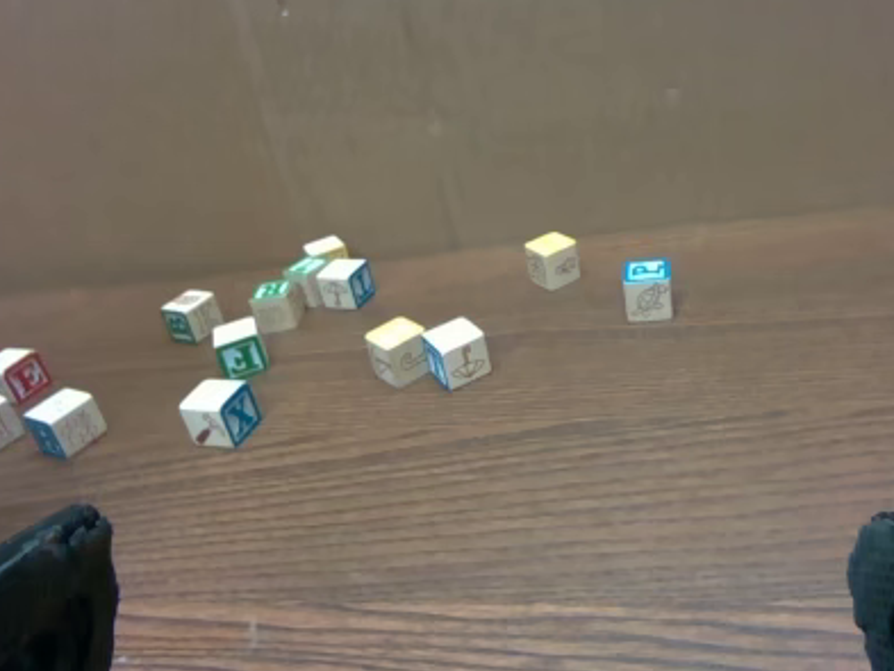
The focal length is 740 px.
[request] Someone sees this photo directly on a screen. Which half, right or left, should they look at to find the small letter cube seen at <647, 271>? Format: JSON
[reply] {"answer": "right"}
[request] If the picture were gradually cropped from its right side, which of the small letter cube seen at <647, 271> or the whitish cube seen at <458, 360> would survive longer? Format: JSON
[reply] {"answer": "the whitish cube"}
